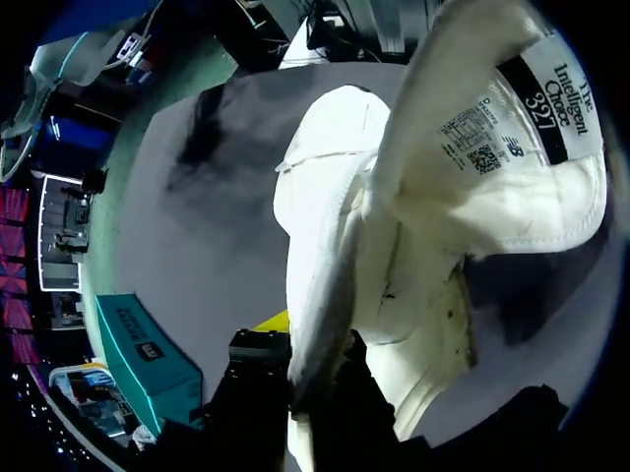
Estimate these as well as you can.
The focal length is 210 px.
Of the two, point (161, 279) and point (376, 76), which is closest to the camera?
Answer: point (376, 76)
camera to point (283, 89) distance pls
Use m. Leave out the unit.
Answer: 0.299
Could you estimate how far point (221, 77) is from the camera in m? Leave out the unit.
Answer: 1.587
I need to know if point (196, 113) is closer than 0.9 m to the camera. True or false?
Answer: true
